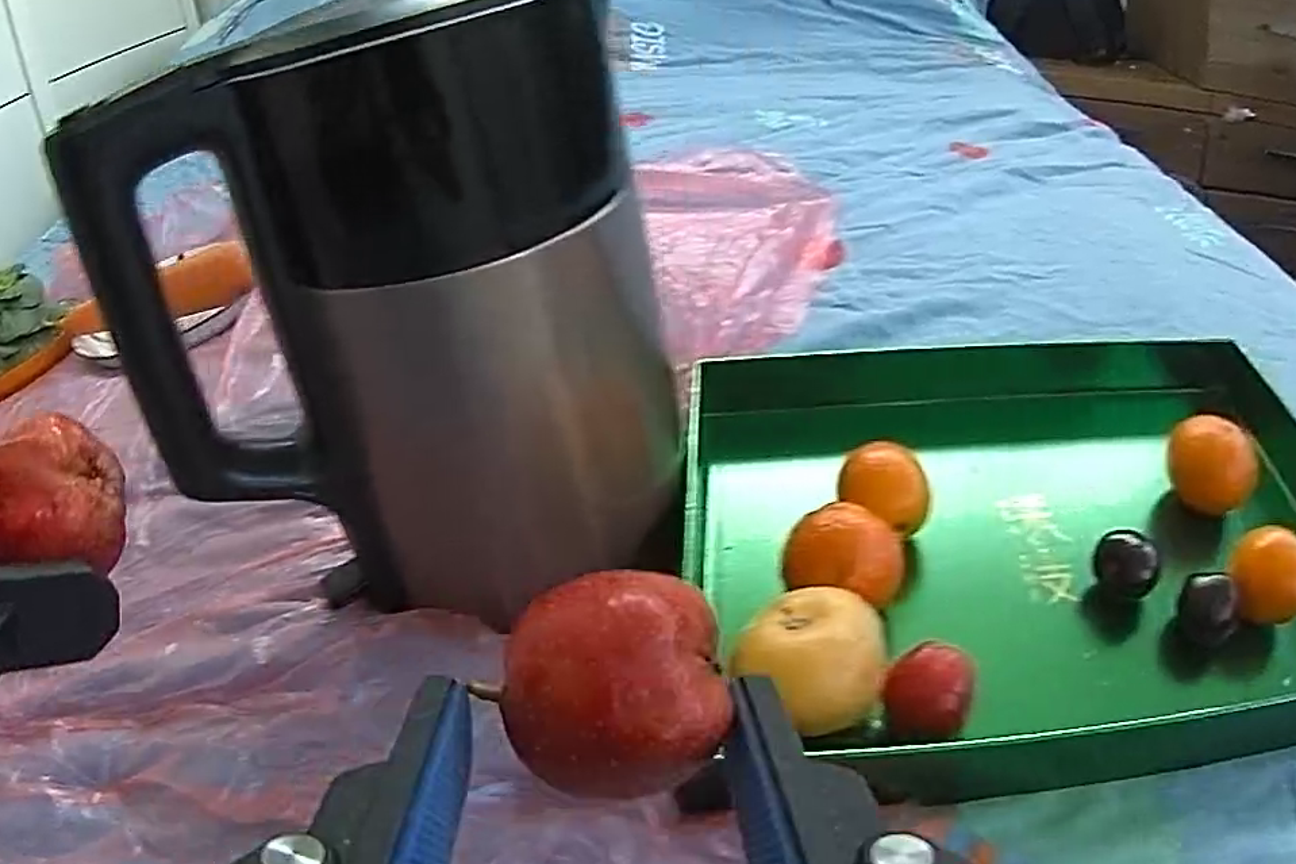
Which side of centre would the green tray near [1042, 444] appear on in a copy of this photo wrongly mirrored left-to-right twice, right or left? Right.
With focus locked on the red fruit near [615, 706], does the brushed metal cylinder near [510, 407] sit behind the focus or in front of the focus? Behind the focus.
